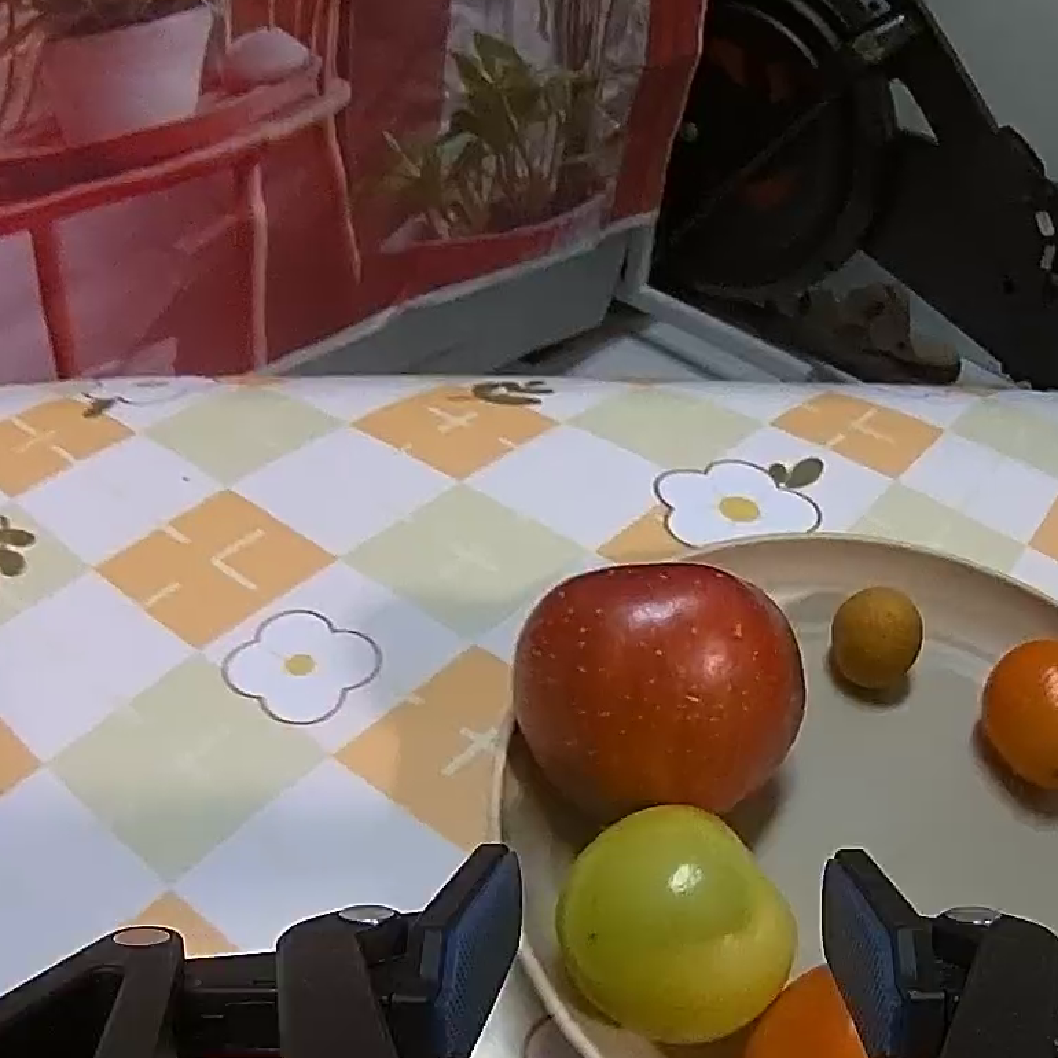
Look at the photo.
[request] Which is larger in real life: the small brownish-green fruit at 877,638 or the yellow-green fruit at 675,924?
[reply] the yellow-green fruit
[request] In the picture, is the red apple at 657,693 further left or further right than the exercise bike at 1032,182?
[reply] left
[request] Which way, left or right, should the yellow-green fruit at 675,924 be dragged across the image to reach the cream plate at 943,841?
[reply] right
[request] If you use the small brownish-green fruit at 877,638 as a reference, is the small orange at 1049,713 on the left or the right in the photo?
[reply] right
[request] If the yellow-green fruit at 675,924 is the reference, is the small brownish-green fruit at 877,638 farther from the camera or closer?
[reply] farther
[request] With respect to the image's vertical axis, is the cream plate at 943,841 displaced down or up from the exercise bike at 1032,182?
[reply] down
